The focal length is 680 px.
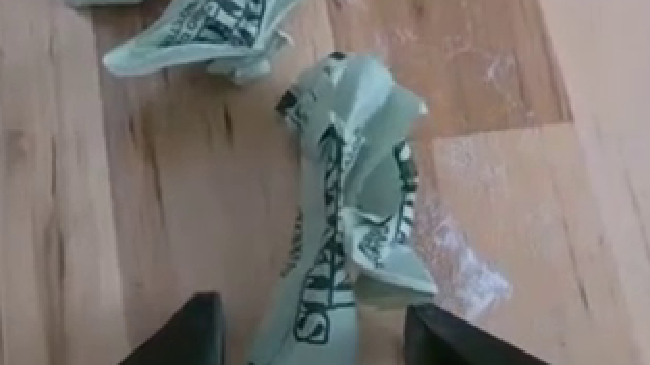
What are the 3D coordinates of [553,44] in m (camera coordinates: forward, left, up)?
(0.139, -0.044, 0.027)

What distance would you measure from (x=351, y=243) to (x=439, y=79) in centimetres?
4.3

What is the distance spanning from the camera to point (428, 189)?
0.12 m

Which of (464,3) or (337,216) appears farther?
(464,3)

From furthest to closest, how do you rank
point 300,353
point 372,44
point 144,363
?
point 372,44 > point 300,353 > point 144,363

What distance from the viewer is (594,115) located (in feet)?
0.45

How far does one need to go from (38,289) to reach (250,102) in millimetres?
49

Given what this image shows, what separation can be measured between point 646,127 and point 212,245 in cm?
8.7

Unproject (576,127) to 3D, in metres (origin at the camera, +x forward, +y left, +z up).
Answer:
(0.135, -0.047, 0.010)

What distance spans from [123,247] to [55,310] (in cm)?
1.5

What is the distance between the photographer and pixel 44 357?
0.10 metres

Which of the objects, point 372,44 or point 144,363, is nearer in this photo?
point 144,363

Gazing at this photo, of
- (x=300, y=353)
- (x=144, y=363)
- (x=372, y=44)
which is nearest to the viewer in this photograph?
(x=144, y=363)

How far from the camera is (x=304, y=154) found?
113 mm

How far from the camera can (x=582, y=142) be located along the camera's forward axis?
0.440 ft

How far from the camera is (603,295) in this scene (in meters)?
0.13

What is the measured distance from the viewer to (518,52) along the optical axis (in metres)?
0.14

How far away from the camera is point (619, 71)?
140 mm

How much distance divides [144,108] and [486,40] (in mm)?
67

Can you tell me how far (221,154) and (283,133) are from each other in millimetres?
12

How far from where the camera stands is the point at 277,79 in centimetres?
12.4

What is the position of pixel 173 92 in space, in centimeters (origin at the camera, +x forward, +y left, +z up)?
(11.9, 2.7, 1.6)

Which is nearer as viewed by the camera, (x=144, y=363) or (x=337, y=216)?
(x=144, y=363)
